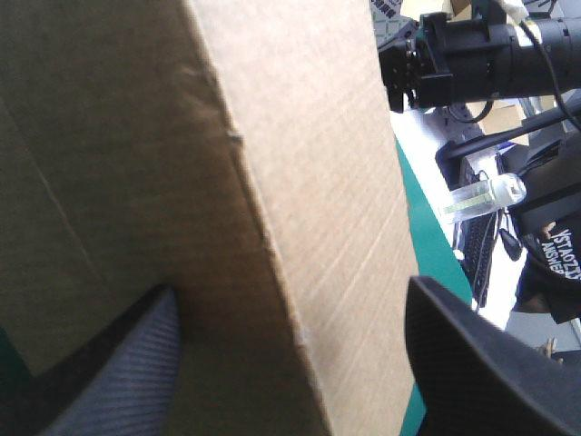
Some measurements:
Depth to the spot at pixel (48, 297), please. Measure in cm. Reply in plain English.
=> 13.1cm or so.
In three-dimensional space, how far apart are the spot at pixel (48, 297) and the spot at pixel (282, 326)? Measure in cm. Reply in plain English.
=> Straight line: 7.1cm.
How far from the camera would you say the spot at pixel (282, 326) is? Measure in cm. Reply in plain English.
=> Depth: 11.1cm.
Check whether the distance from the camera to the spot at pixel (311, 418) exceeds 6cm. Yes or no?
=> Yes.
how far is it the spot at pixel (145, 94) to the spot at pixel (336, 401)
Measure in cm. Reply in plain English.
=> I'd say 9.7cm.
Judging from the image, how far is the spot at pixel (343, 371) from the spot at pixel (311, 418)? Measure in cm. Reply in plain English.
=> ~1.9cm
